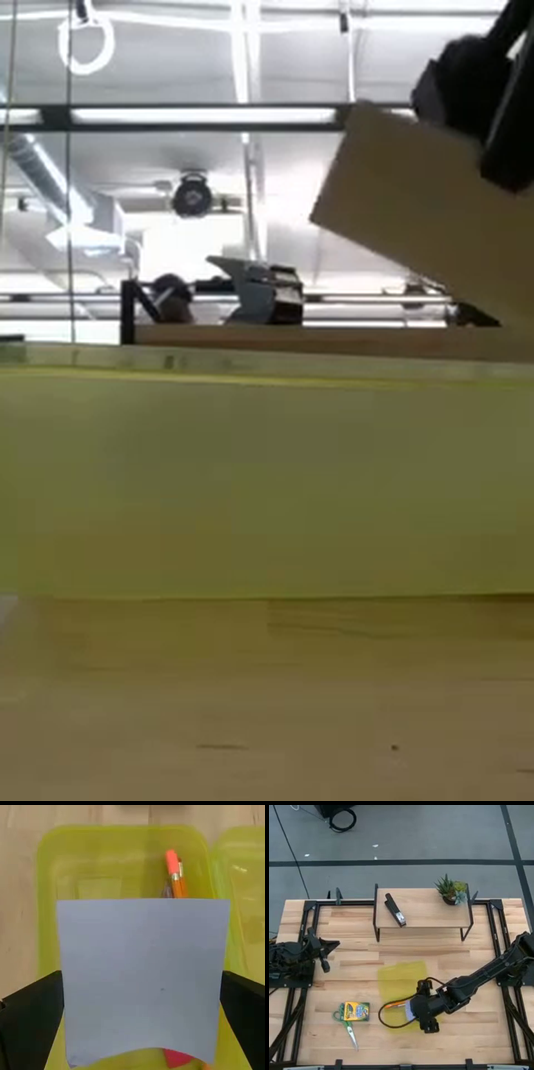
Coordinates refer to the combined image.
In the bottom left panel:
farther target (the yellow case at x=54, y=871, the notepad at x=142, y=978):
The yellow case
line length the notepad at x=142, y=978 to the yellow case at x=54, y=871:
6.3 in
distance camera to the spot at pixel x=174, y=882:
8.7 in
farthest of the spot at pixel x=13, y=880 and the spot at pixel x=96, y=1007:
The spot at pixel x=13, y=880
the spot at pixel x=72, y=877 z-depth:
8.8 in
